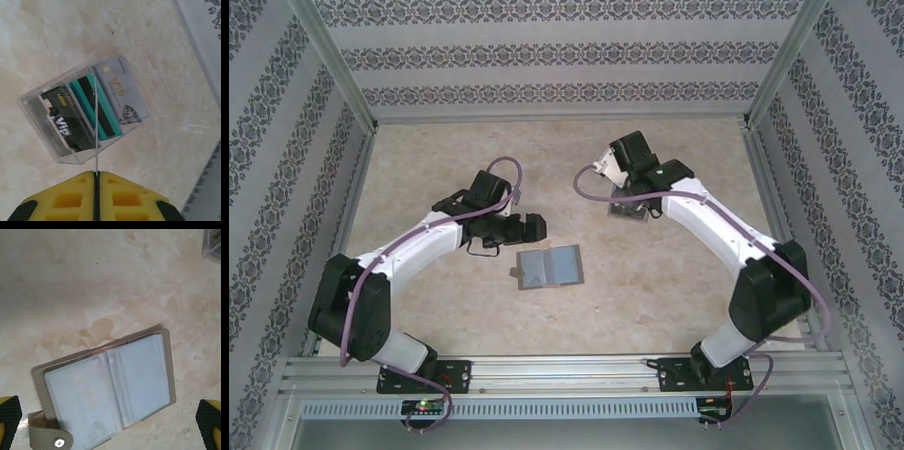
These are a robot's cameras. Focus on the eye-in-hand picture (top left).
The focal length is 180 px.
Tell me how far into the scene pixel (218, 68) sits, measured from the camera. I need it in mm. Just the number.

462

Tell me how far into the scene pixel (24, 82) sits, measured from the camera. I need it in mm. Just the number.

221

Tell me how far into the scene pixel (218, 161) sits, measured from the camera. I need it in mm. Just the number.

551

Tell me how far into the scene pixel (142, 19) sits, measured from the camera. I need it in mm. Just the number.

329

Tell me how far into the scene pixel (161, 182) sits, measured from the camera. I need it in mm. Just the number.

381

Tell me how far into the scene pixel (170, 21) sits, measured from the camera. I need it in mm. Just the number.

374

